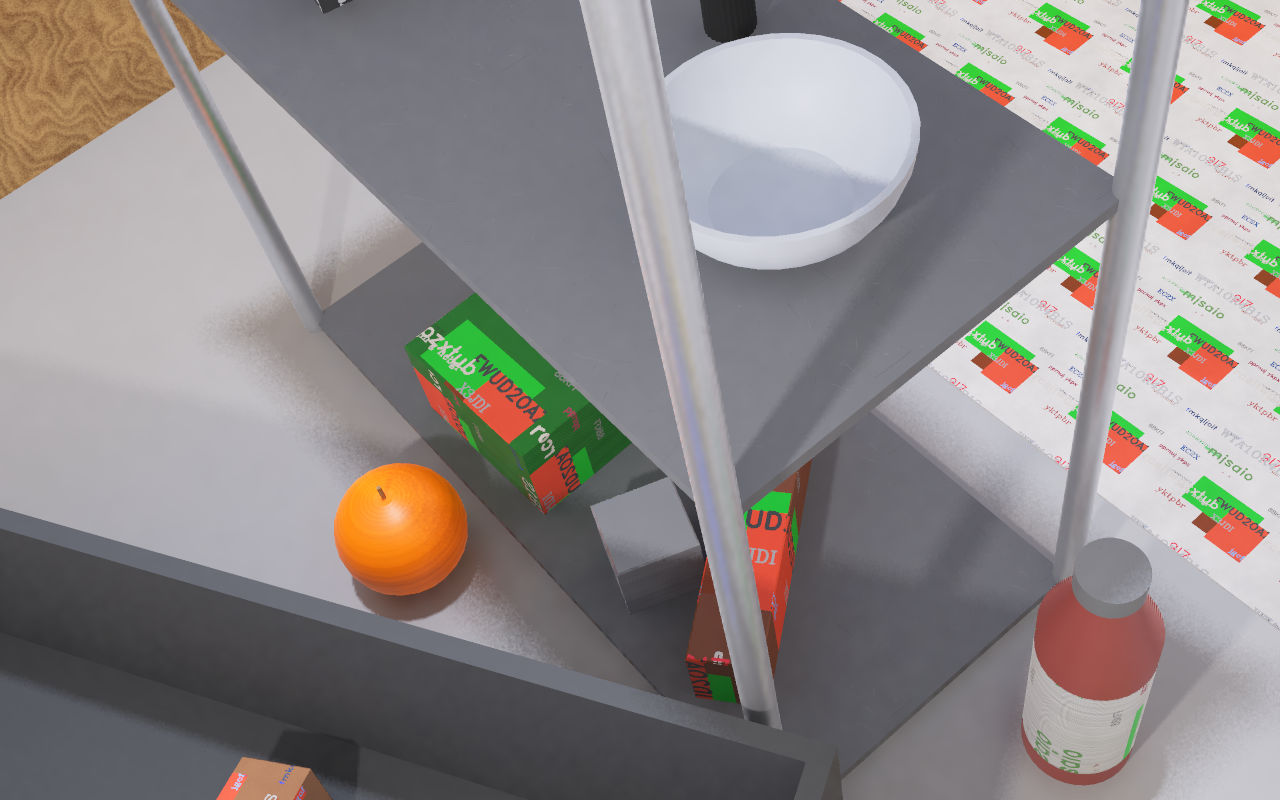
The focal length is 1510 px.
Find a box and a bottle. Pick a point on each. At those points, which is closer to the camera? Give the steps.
Box: pixel (512, 404), depth ≈ 82.1 cm
Bottle: pixel (1092, 664), depth ≈ 62.8 cm
Compare the depths: 62.8 < 82.1
Closer: bottle
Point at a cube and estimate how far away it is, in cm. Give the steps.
Pixel: (650, 544)
Edges: (631, 491), (672, 598)
Size in pixels = √((672 - 631)² + (598 - 491)²) = 115 px
Actual size ≈ 6.2 cm
Depth = focal length · actual size / size in pixels = 1510 · 6.2 / 115 = 81.4 cm
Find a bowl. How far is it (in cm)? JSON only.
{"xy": [790, 147], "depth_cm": 57.6}
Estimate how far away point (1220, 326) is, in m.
1.976
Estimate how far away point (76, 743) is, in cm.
81.7
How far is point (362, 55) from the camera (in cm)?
65.0
